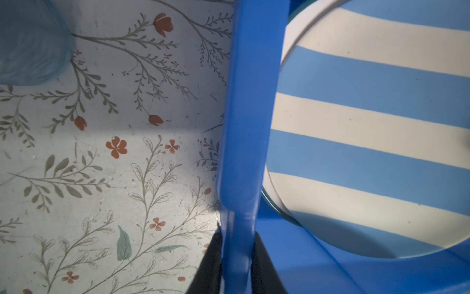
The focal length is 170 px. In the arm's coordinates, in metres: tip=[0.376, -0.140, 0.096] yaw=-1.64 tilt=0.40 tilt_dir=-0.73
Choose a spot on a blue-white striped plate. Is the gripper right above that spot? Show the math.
Blue-white striped plate: at (368, 173)
Where the gripper would land: (233, 242)
Error right in the picture ~ 0.139 m
Error up in the picture ~ 0.019 m
Picture right, in the arm's axes = (cos(yaw), sin(yaw)) = (cos(-1.64), sin(-1.64)) = (-0.069, -0.998)
Picture up, in the arm's axes = (-sin(yaw), cos(yaw)) = (0.998, -0.069)
Move = error right * picture right + error up * picture up = 0.139 * (-0.069, -0.998) + 0.019 * (0.998, -0.069) = (0.009, -0.140) m
Goal = tip + move = (0.376, -0.140) + (0.009, -0.140) = (0.385, -0.280) m
Length of the move = sqrt(0.009**2 + (-0.140)**2) = 0.140 m
Lined up (within 0.02 m)? 0.140 >= 0.02, so no
